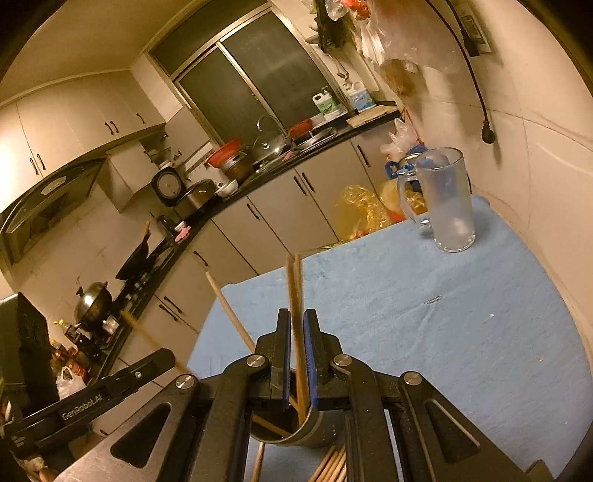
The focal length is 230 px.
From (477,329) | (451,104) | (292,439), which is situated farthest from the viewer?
(451,104)

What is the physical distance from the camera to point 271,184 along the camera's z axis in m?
1.352

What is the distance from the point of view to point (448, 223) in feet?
0.921

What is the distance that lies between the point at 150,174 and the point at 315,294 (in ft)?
5.469

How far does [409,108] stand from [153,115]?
6.489ft

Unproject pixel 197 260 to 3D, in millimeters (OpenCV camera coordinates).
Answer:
(-593, 28, 1338)

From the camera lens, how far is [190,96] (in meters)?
1.513

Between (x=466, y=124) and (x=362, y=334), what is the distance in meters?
0.613

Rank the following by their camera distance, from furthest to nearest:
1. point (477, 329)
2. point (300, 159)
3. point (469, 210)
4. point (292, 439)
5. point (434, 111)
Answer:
point (300, 159), point (434, 111), point (469, 210), point (477, 329), point (292, 439)

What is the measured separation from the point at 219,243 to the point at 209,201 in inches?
12.64

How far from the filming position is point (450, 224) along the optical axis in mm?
279

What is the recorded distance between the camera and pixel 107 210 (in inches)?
50.47

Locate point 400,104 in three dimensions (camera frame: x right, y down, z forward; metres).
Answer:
(0.539, -0.758, 0.861)

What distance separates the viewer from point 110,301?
930mm

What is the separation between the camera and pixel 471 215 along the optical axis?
265mm

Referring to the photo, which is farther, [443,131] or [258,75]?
[258,75]

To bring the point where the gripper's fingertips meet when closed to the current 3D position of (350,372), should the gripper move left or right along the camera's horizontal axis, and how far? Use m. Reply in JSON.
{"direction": "right", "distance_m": 0.019}

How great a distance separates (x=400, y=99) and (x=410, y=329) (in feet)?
3.598

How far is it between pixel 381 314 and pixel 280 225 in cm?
127.4

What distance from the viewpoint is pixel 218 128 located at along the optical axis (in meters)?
1.707

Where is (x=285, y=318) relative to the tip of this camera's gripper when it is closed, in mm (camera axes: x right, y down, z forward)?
(-5, -5, -19)

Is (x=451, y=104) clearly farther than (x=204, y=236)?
No

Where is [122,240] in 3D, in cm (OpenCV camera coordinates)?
(-126.7, -11.1, 135.2)

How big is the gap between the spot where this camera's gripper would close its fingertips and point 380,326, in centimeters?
21.4

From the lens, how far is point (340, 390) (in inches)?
2.55

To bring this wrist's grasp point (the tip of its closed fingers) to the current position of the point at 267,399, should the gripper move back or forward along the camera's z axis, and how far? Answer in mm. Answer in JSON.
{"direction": "back", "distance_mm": 66}
